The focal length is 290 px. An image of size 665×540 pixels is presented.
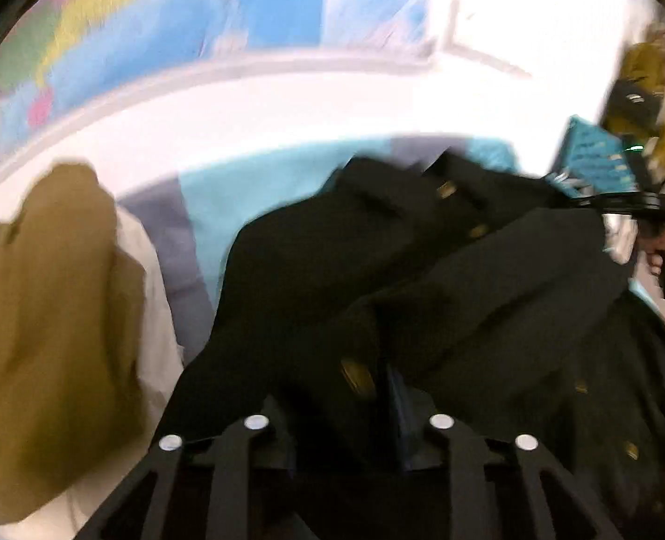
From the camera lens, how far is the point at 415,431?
73 millimetres

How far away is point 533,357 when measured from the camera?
5.40 inches

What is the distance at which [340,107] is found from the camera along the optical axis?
27.2cm

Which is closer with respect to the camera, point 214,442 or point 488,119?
point 214,442

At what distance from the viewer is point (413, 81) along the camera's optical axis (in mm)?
284

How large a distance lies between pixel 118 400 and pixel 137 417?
14 mm

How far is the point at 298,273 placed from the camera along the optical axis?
177mm

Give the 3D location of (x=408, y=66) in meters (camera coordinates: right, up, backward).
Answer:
(0.085, 0.243, -0.264)

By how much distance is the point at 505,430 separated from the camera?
4.64 inches

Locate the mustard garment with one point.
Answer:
(57, 324)

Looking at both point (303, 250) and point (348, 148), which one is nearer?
point (303, 250)

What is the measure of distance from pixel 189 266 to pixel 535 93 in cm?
64.7

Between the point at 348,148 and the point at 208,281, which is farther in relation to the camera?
the point at 348,148

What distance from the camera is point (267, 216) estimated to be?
0.742 ft

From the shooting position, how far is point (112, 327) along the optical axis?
88mm

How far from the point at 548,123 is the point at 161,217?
772 mm

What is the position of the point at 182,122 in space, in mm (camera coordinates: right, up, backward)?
(-132, 133, -202)

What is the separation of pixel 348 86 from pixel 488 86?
256 mm
